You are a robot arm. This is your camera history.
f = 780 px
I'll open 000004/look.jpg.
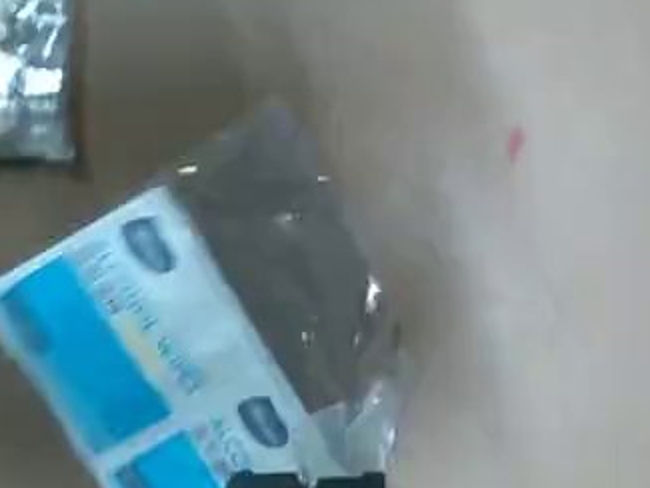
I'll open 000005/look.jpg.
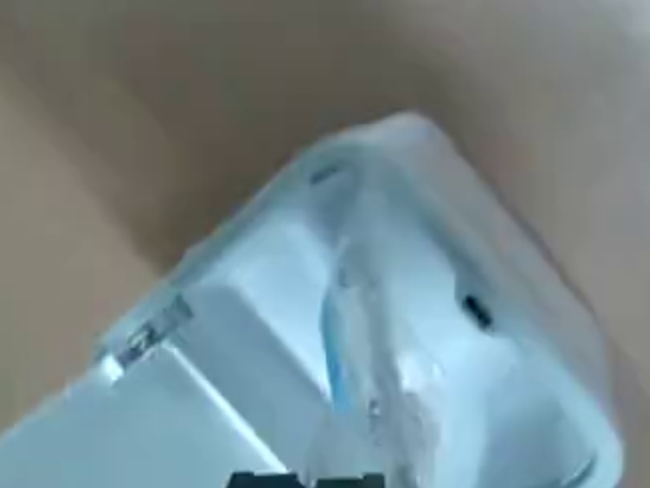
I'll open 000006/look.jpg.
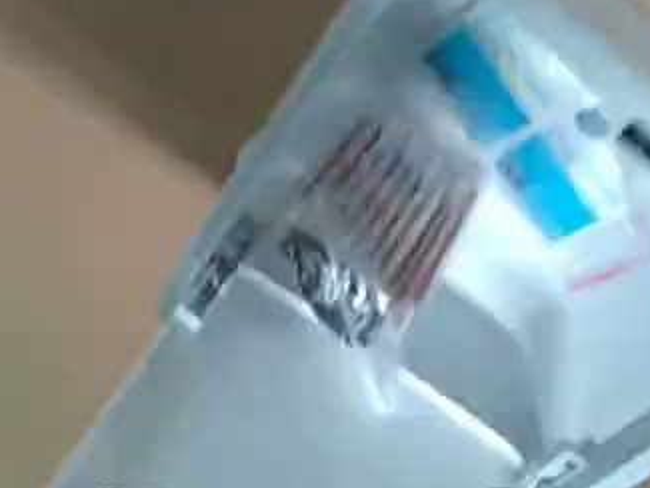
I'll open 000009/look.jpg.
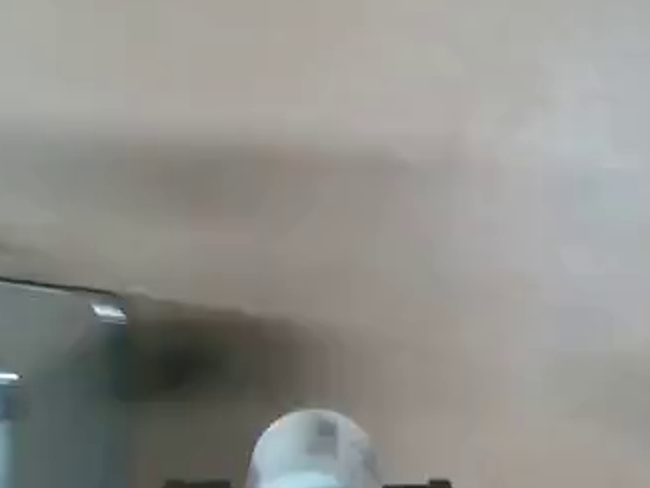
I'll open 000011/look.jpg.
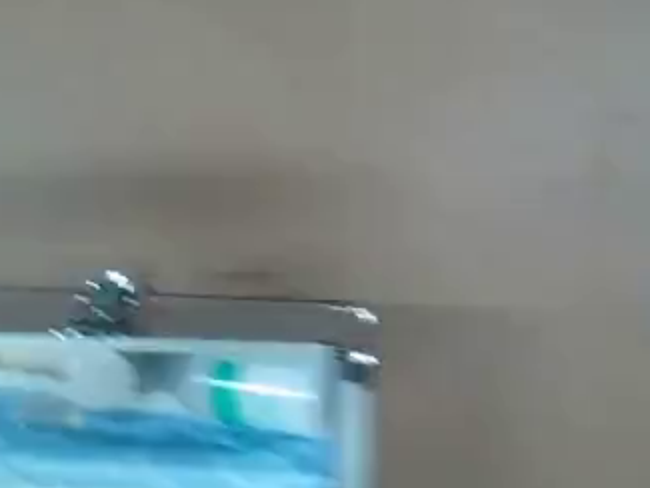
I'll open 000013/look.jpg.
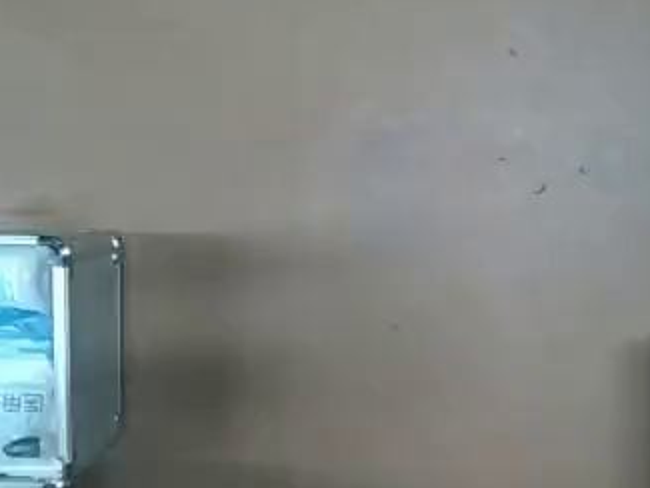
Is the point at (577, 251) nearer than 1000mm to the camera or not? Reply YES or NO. YES.
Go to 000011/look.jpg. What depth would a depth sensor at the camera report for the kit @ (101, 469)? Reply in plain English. I'd estimate 366mm.
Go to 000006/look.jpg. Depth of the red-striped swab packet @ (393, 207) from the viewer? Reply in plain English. About 271mm from the camera.
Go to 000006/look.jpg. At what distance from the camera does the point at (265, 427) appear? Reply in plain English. I'd estimate 213mm.
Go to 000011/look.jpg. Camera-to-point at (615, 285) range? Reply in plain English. Close to 443mm.
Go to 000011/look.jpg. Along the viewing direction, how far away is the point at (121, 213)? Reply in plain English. Somewhere near 457mm.
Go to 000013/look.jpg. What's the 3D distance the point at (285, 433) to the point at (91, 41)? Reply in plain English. About 327mm apart.
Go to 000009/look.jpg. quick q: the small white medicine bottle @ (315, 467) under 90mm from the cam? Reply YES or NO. NO.
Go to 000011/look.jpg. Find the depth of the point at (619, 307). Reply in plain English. 444mm, roughly.
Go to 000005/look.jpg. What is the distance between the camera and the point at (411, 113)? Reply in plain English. Roughly 349mm.
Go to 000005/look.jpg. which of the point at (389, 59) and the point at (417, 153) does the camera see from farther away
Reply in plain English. The point at (389, 59) lies farther out.
